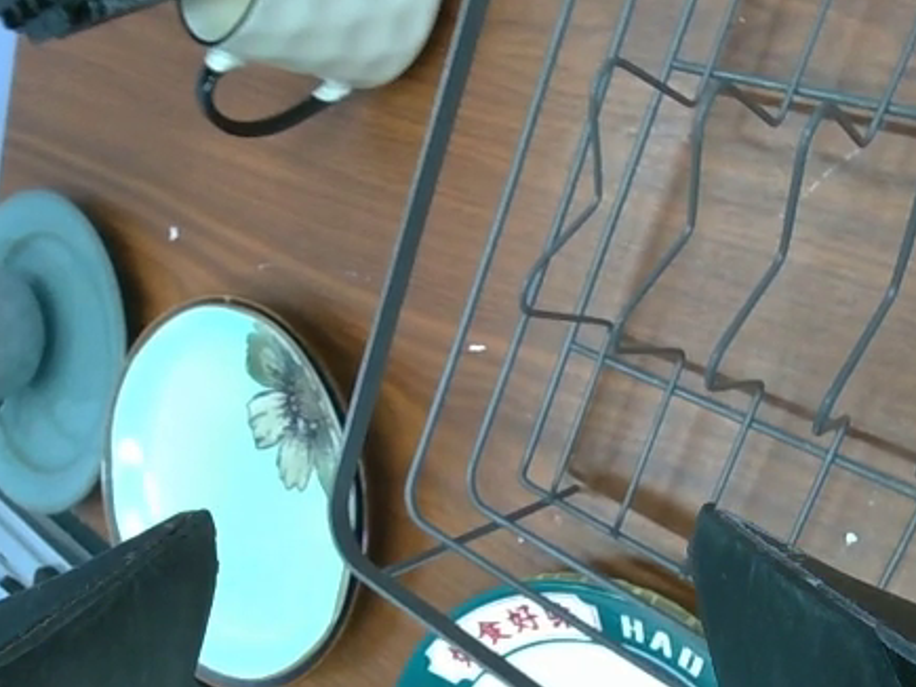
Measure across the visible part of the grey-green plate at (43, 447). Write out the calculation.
True span ≈ 21.4 cm
Edge pixels: (47, 192), (54, 510)
Span in pixels = √((54 − 47)² + (510 − 192)²) = 318 px
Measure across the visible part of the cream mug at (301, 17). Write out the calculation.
True span ≈ 11.3 cm
Edge pixels: (182, 17), (436, 17)
Span in pixels = 436 − 182 = 254 px
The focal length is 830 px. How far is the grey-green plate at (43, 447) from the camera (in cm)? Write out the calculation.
Distance from the camera = focal length × true span ÷ span in pixels = 830 × 21.4 ÷ 318 = 55.9 cm
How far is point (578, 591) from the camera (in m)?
0.32
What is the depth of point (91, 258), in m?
0.53
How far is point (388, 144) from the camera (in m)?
0.40
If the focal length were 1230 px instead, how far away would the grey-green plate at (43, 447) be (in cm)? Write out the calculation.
Distance from the camera = focal length × true span ÷ span in pixels = 1230 × 21.4 ÷ 318 = 82.8 cm
